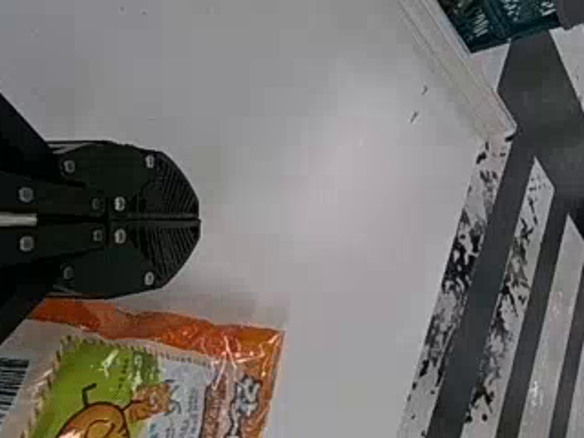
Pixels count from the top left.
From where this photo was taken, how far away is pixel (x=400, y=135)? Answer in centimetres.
41 centimetres.

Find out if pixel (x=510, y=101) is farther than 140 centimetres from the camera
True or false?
True.

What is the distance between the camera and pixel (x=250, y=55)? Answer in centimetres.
30 centimetres.

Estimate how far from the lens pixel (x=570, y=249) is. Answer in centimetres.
284 centimetres.

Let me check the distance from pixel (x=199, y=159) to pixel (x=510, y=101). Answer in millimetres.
2373 millimetres.

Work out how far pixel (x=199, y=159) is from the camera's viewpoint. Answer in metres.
0.28 metres.

